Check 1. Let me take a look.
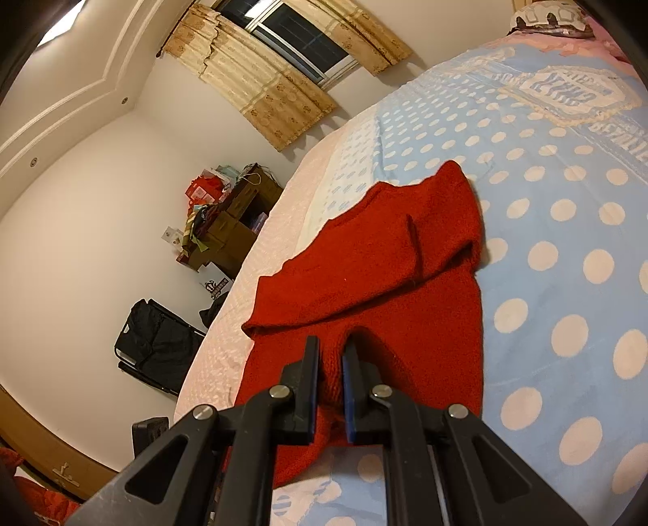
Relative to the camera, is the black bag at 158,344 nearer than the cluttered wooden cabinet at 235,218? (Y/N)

Y

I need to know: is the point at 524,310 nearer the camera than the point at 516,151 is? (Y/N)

Y

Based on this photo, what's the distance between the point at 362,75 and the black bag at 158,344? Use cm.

It comes to 283 cm.

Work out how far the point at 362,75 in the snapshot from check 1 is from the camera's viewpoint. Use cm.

Roughly 164 cm from the viewpoint.

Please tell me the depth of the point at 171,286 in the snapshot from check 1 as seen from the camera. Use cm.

That's 197 cm.

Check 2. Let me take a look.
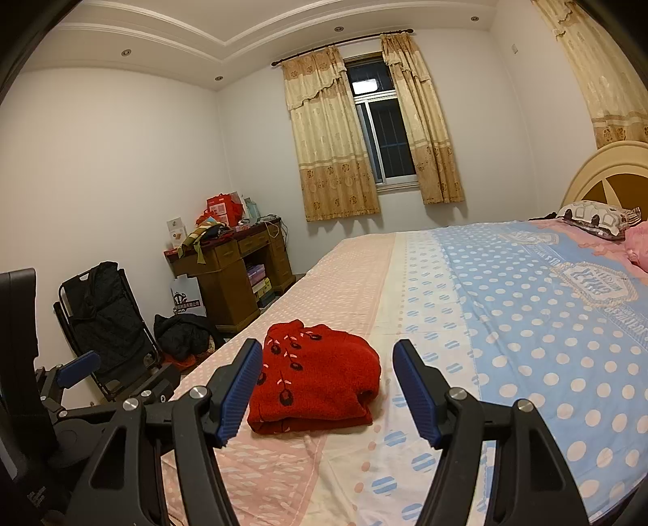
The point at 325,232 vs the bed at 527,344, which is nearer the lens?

The bed at 527,344 is nearer the lens.

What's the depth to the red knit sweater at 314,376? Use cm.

About 38 cm from the camera.

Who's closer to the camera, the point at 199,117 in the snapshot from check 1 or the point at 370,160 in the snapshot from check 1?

Should be the point at 370,160 in the snapshot from check 1.

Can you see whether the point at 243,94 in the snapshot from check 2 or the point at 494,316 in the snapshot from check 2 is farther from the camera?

The point at 243,94 in the snapshot from check 2 is the more distant one.

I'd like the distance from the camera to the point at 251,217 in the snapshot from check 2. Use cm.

266 cm from the camera.

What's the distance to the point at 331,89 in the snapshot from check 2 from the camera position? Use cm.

Estimated at 204 cm.

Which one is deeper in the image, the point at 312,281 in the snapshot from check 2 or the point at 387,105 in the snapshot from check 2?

Looks like the point at 387,105 in the snapshot from check 2.

